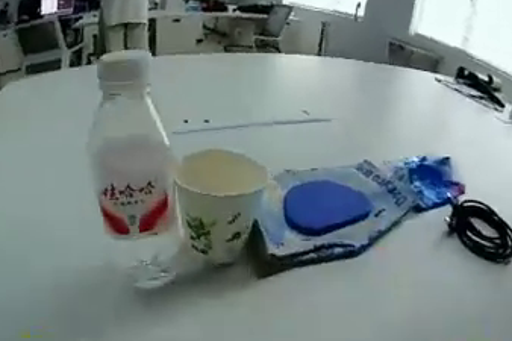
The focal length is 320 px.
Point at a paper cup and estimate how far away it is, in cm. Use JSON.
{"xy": [220, 182], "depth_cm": 25.7}
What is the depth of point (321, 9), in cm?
335.2
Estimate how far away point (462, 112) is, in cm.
84.6
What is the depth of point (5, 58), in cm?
335.4
